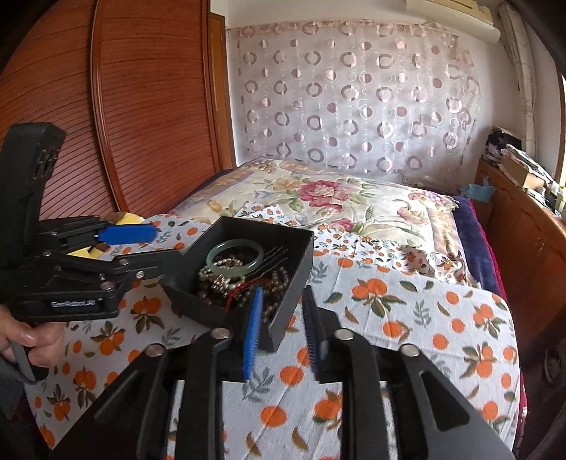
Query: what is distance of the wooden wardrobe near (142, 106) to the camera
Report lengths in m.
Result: 0.691 m
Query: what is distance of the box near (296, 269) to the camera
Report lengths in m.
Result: 0.197 m
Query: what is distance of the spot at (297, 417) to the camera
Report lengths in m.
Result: 0.136 m
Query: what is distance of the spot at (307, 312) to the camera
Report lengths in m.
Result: 0.094 m
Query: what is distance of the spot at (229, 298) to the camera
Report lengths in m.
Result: 0.217 m
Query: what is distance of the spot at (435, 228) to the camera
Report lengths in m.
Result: 0.793 m
